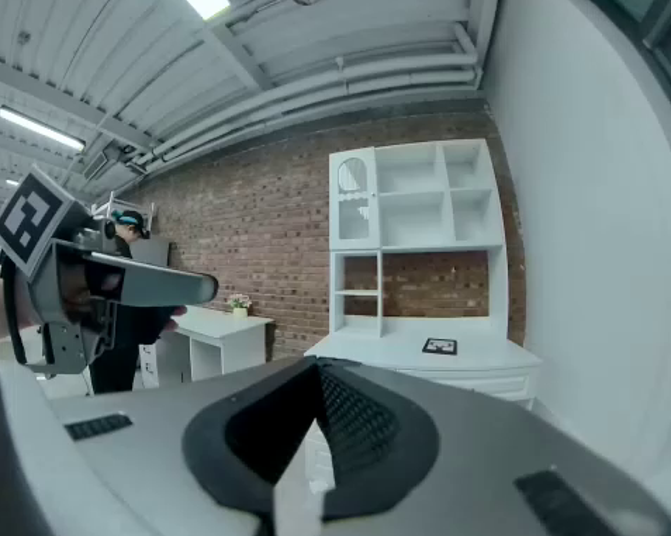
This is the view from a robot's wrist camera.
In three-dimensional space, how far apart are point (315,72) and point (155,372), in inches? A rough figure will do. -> 120in
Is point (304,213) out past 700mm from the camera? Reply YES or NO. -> YES
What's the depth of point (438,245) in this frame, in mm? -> 1116mm
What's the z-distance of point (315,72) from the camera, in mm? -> 1498mm
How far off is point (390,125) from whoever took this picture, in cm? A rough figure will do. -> 152cm
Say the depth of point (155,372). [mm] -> 1375mm
